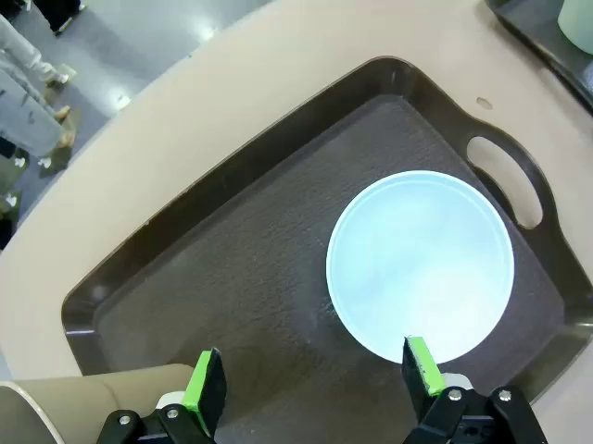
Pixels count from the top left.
Judge whether the spot at pixel (102, 119) lies more than 300 centimetres away from the camera.
=> No
What depth would a depth sensor at the camera report for the spot at pixel (69, 80)? Measure in centimetres.
=> 162.2 centimetres
Is the spot at pixel (215, 256) more distant from the camera than 10 centimetres?
=> Yes
depth of the spot at pixel (235, 429) relative to the spot at pixel (202, 372), how much more
Measure in centimetres.
=> 11.8 centimetres
Measure the straight-line distance from the spot at pixel (235, 429) to the spot at pixel (102, 119). Measure in centimetres.
=> 171.6 centimetres
How far does the camera sit from the spot at pixel (256, 133)? Measure in centimetres.
=> 27.8 centimetres
